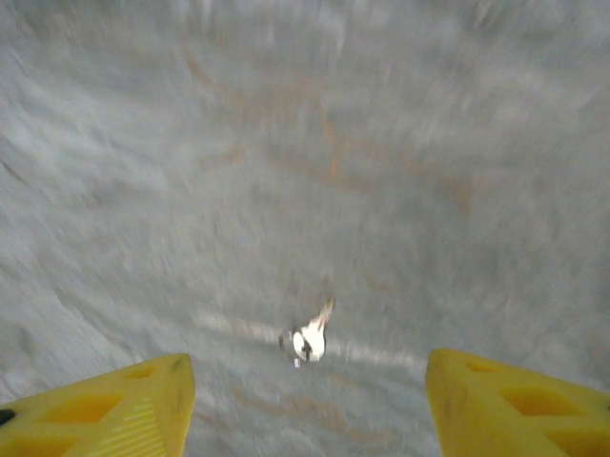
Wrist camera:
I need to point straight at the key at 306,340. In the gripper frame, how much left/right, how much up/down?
Left: 0.1 cm, down: 4.4 cm.

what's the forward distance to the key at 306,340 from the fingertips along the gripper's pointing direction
6.0 cm.

